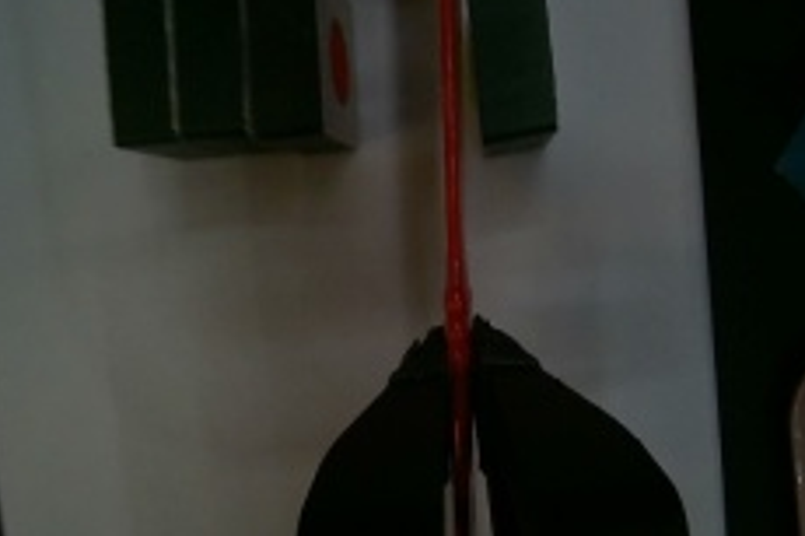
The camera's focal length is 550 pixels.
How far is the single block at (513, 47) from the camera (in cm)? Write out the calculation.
Actual size ≈ 2.1 cm
Edges: (469, 53), (546, 44)
Size in the image = √((546 - 469)² + (53 - 44)²) = 78 px
Distance from the camera = focal length × actual size / size in the image = 550 × 2.1 / 78 = 14.8 cm
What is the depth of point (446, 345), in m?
0.12
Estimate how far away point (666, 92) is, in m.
0.19
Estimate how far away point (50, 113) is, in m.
0.22
